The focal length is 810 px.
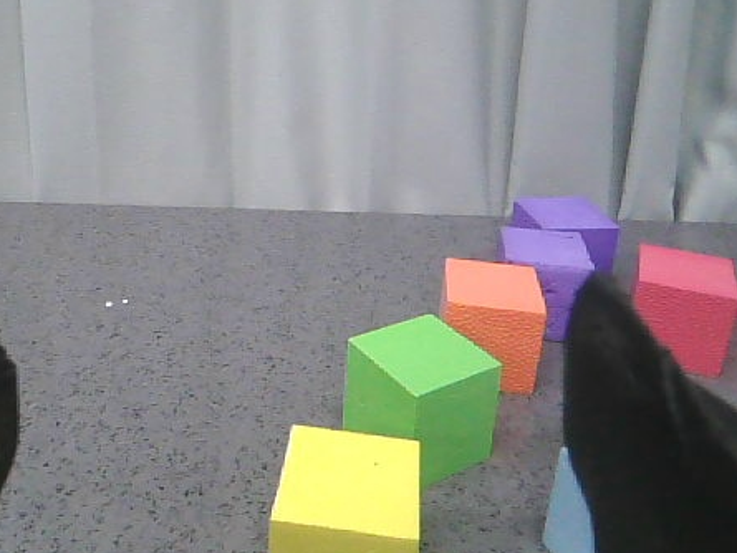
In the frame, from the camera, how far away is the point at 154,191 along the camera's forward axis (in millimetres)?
747

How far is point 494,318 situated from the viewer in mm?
507

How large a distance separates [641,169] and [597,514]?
2.380 ft

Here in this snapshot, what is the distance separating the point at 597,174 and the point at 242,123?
0.335 meters

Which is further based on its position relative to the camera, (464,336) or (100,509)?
(464,336)

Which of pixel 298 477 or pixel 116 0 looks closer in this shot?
pixel 298 477

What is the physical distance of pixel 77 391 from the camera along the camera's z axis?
49.7 cm

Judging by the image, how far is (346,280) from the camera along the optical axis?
651 millimetres

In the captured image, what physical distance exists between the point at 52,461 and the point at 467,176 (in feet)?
1.522

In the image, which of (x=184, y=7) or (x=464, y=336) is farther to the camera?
(x=184, y=7)

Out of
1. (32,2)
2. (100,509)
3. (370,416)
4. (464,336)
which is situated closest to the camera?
(100,509)

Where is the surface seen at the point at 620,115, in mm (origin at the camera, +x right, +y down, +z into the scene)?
(229, -148, 753)

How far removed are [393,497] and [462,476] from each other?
0.118 meters

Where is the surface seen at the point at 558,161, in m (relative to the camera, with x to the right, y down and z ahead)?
(0.176, -0.107, 0.762)

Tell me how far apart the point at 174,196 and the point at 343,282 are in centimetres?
21.0

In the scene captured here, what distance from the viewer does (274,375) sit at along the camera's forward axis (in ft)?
1.738

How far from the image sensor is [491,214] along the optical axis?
790mm

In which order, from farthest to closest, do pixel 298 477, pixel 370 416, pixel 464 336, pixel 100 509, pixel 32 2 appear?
pixel 32 2
pixel 464 336
pixel 370 416
pixel 100 509
pixel 298 477

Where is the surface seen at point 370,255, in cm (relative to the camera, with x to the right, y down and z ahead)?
(0.1, -1.8, 69.2)

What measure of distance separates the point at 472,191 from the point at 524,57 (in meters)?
0.136

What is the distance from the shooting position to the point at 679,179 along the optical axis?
2.644 ft

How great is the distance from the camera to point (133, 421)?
1.562ft

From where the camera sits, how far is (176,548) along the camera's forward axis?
1.304 feet
